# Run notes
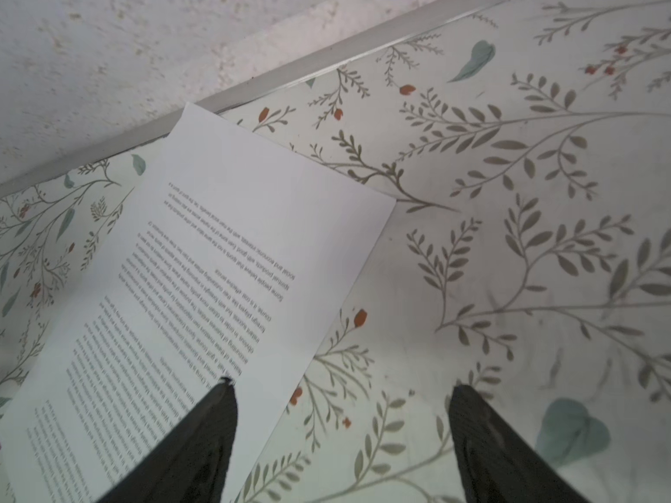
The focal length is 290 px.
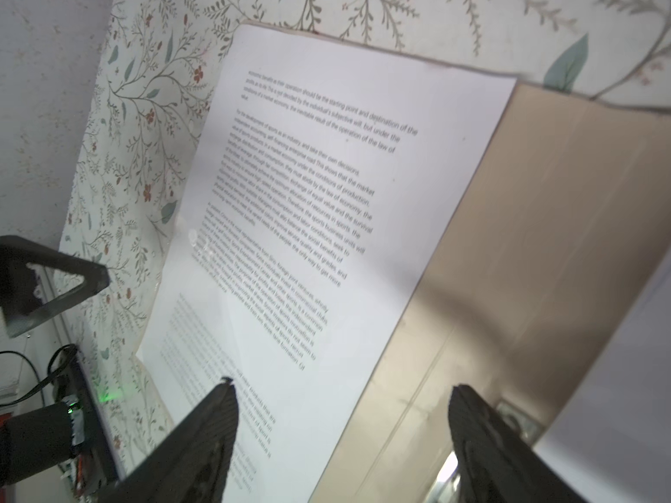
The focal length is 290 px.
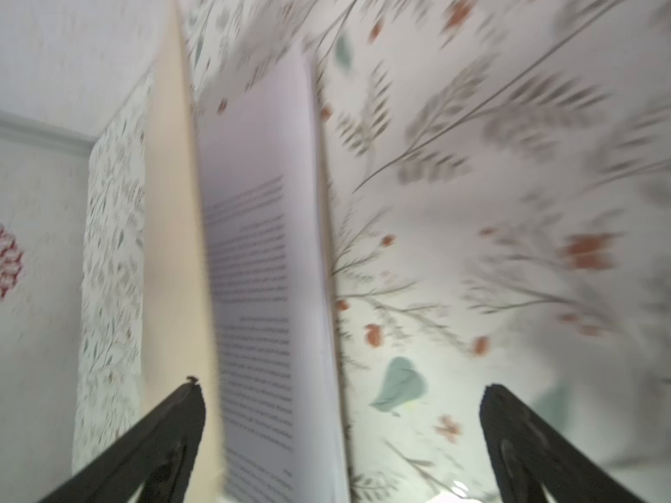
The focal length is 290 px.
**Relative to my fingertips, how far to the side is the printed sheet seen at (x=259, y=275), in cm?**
6.1 cm left.

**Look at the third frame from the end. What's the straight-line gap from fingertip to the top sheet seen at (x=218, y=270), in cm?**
13.0 cm.

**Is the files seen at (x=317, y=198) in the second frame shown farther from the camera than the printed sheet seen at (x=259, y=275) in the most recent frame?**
No.

